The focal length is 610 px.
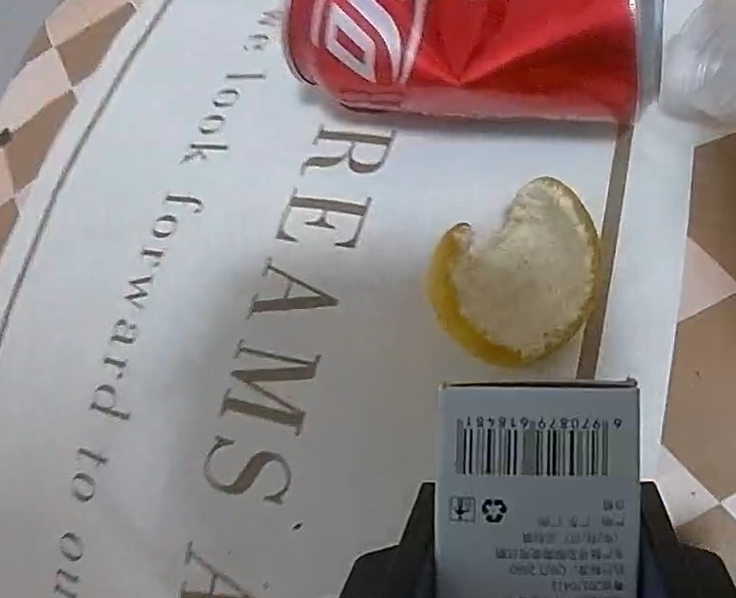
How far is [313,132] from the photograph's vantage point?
0.206 m

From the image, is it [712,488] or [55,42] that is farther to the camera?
[55,42]

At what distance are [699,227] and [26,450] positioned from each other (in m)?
0.238

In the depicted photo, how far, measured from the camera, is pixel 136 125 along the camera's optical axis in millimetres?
238

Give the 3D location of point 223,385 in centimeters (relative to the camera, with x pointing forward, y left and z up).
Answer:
(17.9, 4.4, -2.5)

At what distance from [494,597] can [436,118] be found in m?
0.150

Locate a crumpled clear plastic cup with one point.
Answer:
(730,58)

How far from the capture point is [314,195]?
0.640 ft

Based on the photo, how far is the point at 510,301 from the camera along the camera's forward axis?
0.484 ft

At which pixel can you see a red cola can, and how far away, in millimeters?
(476,18), 148 millimeters

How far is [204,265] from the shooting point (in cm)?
19.8

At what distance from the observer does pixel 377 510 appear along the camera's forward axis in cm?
15.2

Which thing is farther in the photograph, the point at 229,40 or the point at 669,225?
the point at 229,40

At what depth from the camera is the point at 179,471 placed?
0.174 m

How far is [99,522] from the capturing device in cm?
17.7

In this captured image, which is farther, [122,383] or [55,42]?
[55,42]

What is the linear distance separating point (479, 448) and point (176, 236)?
147mm

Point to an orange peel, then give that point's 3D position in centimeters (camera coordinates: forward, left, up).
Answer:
[521,287], at (14.9, -3.8, 0.3)

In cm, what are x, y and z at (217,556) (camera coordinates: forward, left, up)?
(16.1, 4.6, -7.1)

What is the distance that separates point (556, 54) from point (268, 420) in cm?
12.5
